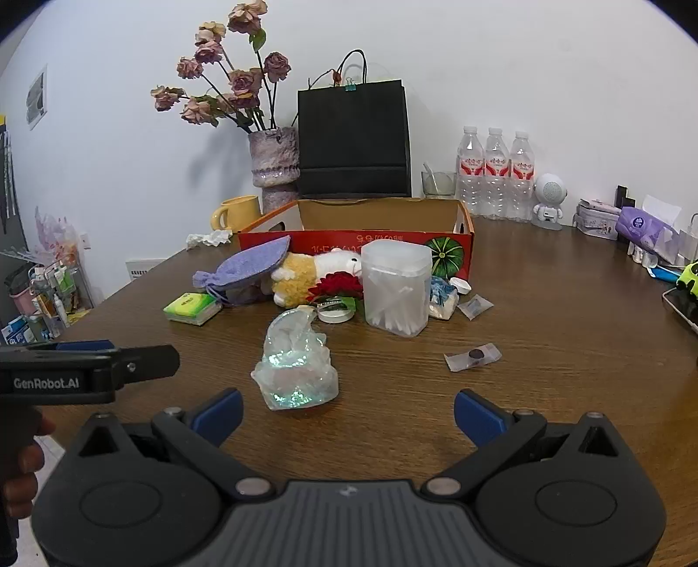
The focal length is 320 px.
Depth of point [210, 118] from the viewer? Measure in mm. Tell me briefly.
Point [210, 118] appears at a camera distance of 623 millimeters.
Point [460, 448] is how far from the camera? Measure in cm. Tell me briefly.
From the viewpoint of this photo, point [460, 448] is 20.0 centimeters away.
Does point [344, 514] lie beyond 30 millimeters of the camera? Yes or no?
yes
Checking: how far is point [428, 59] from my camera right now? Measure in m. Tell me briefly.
Point [428, 59] has a depth from the camera of 0.588 meters.
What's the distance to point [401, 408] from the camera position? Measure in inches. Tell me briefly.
The distance from the camera to point [401, 408] is 9.4 inches.
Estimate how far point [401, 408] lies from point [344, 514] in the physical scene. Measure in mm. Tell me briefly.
As the crow flies, point [344, 514] to point [401, 408] is 197 millimeters.
